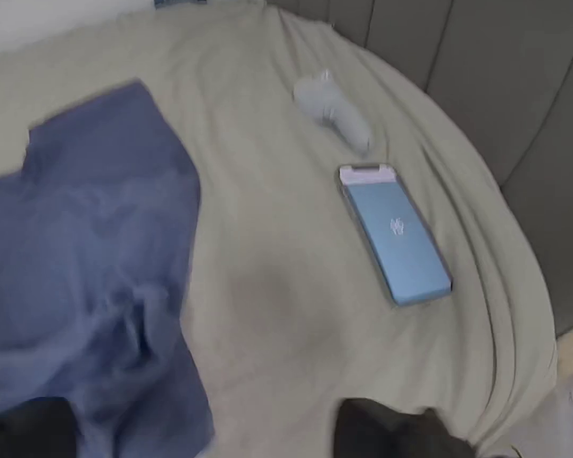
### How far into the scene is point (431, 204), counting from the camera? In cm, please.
28.9 cm

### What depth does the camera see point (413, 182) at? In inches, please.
12.0 in

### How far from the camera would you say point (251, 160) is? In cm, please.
29.1 cm

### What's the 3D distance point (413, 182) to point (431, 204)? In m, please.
0.030 m

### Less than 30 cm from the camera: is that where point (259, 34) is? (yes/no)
No

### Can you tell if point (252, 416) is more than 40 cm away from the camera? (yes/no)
No

